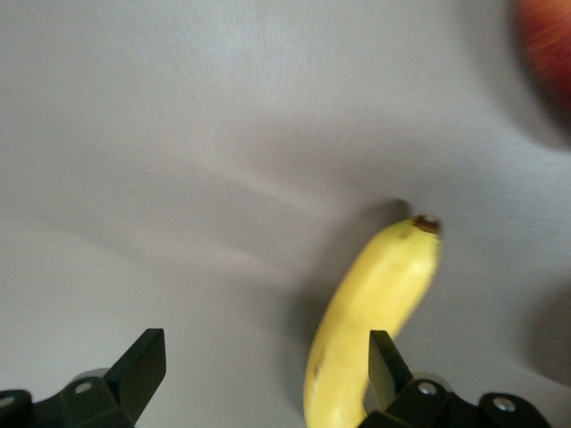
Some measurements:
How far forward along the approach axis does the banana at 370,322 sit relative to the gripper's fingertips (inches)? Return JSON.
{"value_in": 0.8}
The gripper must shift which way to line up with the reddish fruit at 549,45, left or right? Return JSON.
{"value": "right"}
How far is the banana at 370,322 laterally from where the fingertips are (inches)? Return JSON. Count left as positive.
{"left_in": -2.1}
